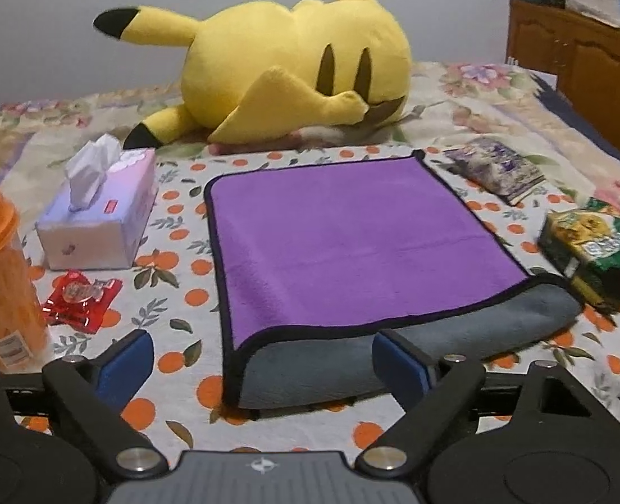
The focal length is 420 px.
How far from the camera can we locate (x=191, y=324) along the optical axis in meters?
0.322

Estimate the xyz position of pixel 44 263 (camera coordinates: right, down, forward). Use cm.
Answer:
(-27.0, 1.4, 36.5)

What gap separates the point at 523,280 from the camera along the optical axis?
13.31 inches

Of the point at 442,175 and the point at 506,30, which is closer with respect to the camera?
the point at 442,175

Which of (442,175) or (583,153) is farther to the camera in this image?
(583,153)

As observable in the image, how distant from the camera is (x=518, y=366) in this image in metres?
0.295

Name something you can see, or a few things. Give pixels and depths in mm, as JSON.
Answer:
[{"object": "bed", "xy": [474, 98], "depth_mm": 900}, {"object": "orange-print cloth", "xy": [182, 255], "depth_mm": 390}]

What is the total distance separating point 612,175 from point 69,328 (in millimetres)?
876

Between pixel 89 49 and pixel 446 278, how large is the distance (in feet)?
5.463

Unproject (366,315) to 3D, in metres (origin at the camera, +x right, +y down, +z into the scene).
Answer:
(0.046, 0.051, 0.336)

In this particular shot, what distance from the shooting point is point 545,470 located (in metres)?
0.054

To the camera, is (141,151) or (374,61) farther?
(374,61)

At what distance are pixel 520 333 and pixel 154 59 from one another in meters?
1.664

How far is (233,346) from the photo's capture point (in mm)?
302

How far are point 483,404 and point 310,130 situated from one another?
63.6cm

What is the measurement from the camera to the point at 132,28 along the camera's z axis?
0.530 meters

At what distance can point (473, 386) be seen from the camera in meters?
0.088

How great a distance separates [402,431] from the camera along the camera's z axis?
0.072 meters
